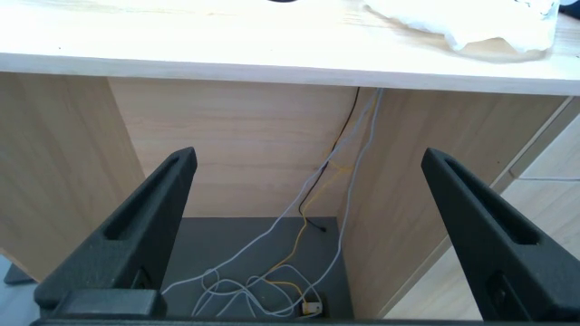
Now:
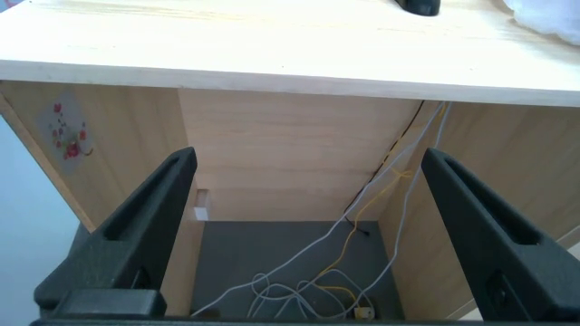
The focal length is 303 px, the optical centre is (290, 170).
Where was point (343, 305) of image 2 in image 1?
[292, 300]
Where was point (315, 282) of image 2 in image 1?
[265, 278]
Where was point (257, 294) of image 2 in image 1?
[206, 289]
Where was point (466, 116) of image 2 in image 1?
[393, 109]
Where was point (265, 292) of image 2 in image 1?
[213, 287]
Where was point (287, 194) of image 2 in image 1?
[238, 189]
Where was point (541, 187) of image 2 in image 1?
hidden
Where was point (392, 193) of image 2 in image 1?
[344, 188]
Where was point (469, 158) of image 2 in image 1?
[395, 150]
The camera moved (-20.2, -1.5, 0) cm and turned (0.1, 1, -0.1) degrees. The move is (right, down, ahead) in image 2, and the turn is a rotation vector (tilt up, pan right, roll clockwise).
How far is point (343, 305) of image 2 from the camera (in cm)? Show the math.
Same point in image 1: (292, 300)
Lens distortion: small
With the camera's turn undone = (292, 300) rotated by (-0.1, -1, 0.1) degrees = (286, 301)
Shift in x = 286 − 343 = -57 px
Pixels from centre = 286 − 290 = -4 px
Depth = (focal length × move right − pixels from centre × move ahead) / shift = (303 × (-20.2) − (-4) × 0) / (-57) = (-6120.6 − 0) / (-57) = -6120.6 / (-57) = 107.4 cm
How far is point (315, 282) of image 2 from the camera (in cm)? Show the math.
Same point in image 1: (265, 278)
Lens distortion: small
With the camera's turn undone = (265, 278) rotated by (-0.1, -1, 0.1) degrees = (259, 279)
Shift in x = 259 − 315 = -56 px
Pixels from centre = 259 − 290 = -31 px
Depth = (focal length × move right − pixels from centre × move ahead) / shift = (303 × (-20.2) − (-31) × 0) / (-56) = (-6120.6 − 0) / (-56) = -6120.6 / (-56) = 109.3 cm
